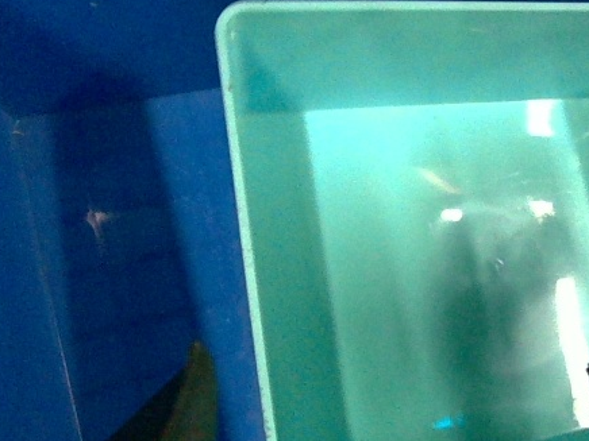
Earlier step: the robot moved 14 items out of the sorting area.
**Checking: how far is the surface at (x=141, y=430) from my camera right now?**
I'd estimate 78 millimetres.

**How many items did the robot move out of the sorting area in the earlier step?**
The robot moved 14 items out of the sorting area.

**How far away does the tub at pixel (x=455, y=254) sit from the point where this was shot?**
The camera is 334 millimetres from the tub at pixel (x=455, y=254).

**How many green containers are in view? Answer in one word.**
One

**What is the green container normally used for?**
Holding or storing things

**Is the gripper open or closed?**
It can't be told from this photo, as too little of the gripper is in view.

